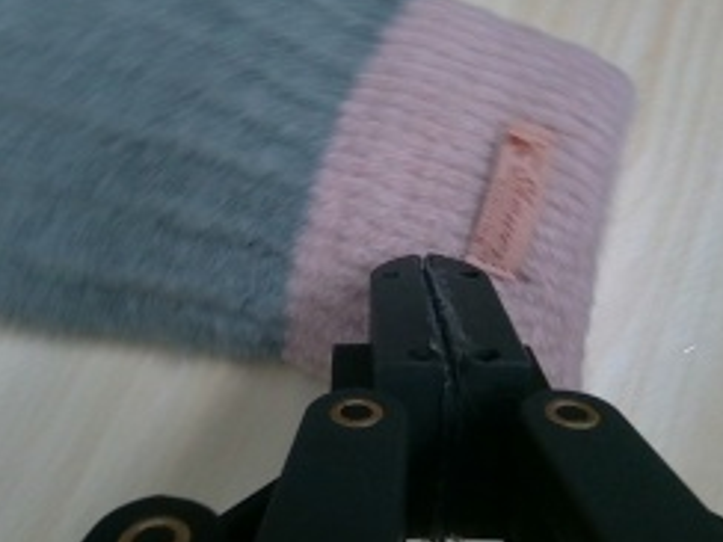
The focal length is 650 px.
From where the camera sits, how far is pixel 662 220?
0.469 feet

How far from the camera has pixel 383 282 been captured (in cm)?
9.8

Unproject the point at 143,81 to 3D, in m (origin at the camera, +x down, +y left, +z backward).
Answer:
(-0.039, 0.044, -0.131)

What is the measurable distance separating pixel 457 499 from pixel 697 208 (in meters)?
0.102

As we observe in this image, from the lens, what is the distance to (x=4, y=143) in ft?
0.400

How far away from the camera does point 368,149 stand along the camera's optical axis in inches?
5.34

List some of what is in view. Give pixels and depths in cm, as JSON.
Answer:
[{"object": "small pink label", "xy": [511, 202], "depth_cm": 13.8}]

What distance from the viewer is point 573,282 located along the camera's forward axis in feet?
0.442

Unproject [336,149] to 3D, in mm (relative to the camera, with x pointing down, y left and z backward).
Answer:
(-25, 5, -134)

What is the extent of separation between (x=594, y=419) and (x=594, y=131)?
0.094 m

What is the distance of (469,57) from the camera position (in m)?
0.147

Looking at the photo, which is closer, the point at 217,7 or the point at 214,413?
the point at 214,413

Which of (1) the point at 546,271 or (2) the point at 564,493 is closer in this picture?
(2) the point at 564,493

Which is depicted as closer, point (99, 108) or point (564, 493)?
point (564, 493)

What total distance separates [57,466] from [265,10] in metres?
0.101

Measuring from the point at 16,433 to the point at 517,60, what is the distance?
128 millimetres

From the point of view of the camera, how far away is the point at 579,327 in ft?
0.432

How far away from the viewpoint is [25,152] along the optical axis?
0.400 feet
